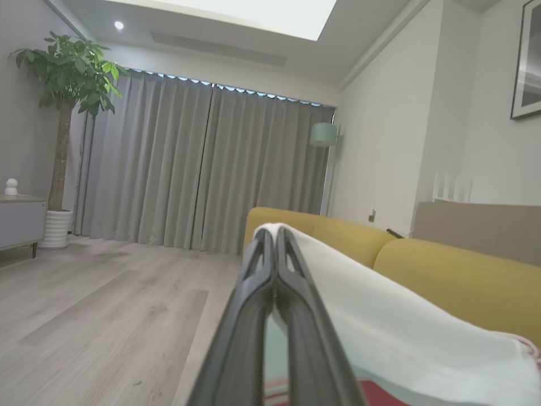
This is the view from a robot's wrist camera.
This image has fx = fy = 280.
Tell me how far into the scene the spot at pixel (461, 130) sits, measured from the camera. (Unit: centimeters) Around 167.8 cm.
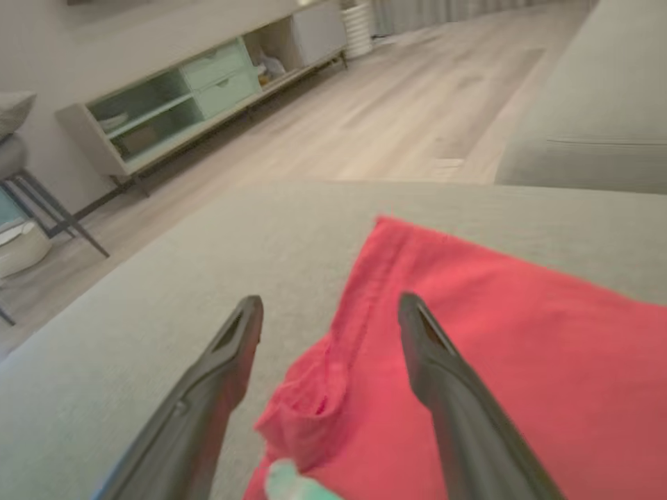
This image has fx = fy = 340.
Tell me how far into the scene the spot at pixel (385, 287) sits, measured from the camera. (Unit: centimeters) Around 15.1 cm.
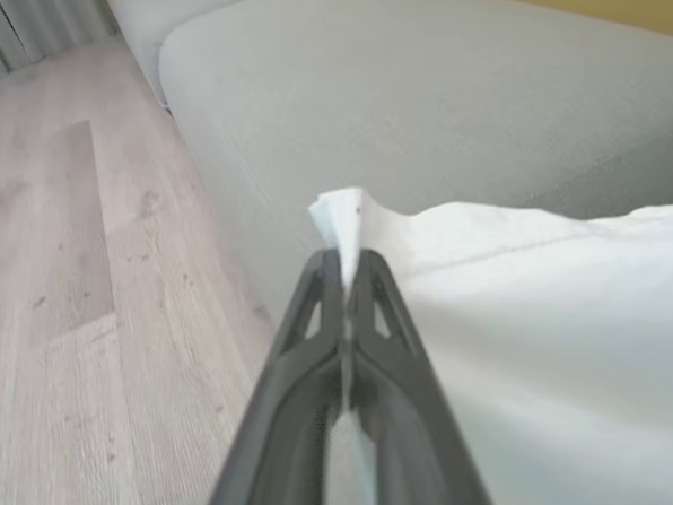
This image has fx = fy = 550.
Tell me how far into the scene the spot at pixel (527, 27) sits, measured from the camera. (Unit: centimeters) Around 71.2 cm.
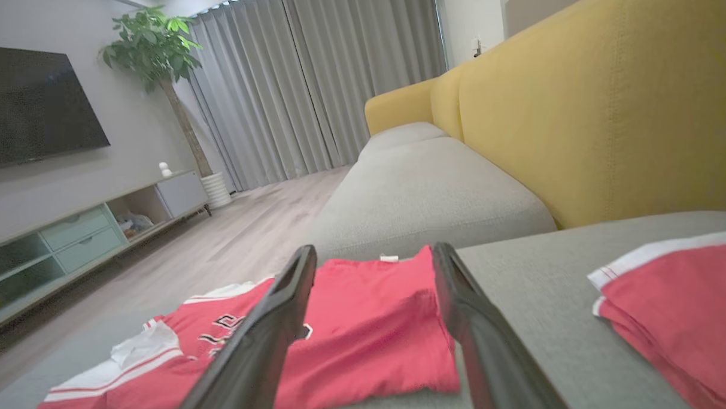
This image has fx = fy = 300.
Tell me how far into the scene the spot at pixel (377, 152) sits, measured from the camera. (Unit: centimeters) Around 154.1 cm.
